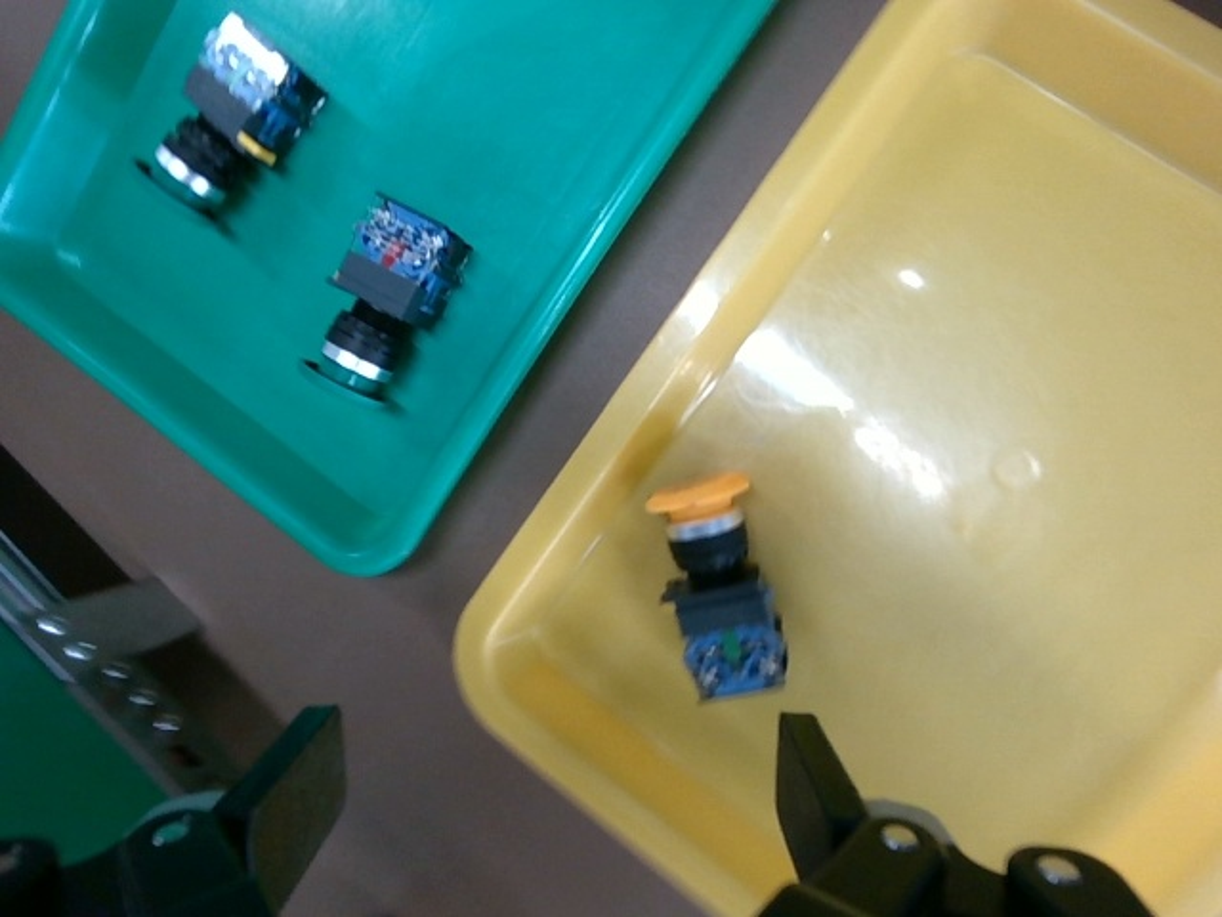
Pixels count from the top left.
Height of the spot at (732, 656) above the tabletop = 29 mm
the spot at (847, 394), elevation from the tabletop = 0 mm
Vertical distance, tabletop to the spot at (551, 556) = 23 mm
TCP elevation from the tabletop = 137 mm
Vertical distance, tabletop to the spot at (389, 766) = 0 mm
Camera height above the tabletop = 292 mm
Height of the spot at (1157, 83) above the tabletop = 20 mm
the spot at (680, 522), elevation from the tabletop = 29 mm
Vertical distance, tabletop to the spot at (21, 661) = 67 mm
